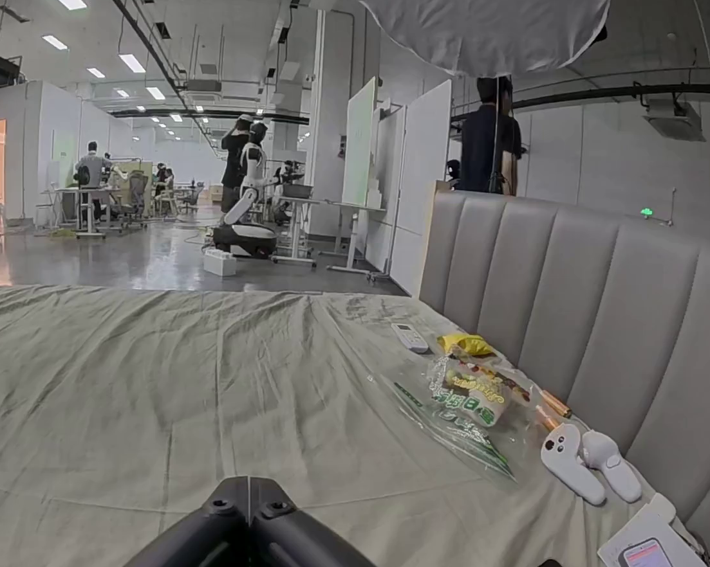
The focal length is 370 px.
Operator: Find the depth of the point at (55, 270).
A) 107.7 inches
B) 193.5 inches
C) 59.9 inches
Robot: A
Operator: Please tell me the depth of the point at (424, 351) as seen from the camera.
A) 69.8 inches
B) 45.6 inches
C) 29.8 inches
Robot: C
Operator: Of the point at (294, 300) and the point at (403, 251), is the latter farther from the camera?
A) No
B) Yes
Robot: B
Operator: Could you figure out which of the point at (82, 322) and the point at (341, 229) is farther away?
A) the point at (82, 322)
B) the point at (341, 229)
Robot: B
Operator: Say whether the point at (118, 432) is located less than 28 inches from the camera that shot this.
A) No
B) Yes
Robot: B
